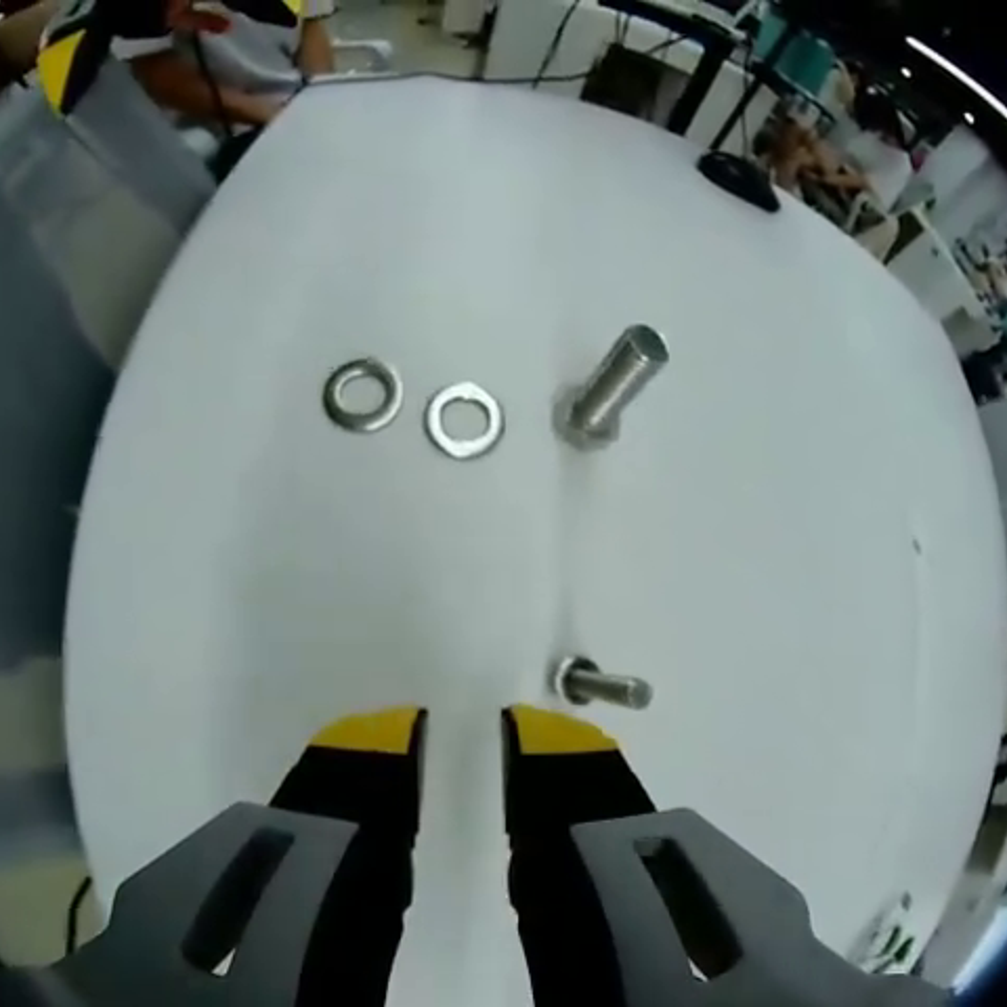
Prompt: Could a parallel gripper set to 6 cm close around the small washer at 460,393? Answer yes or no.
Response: Yes.

